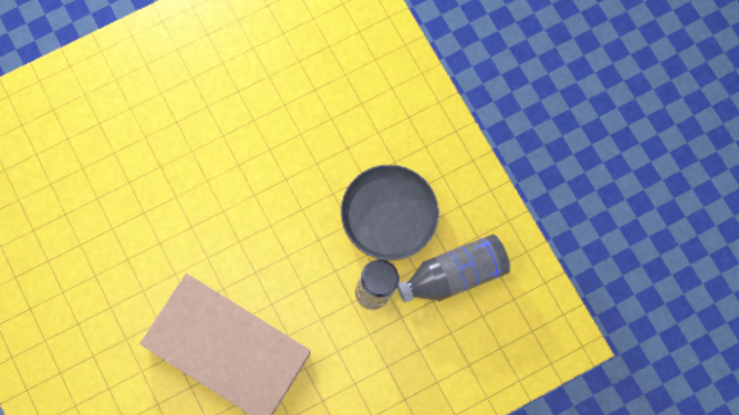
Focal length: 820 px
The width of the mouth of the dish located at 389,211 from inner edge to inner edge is 14.5 cm.
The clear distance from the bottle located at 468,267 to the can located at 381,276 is 0.9 cm.
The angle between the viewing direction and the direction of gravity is 16°.
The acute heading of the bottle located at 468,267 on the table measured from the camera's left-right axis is 23°.
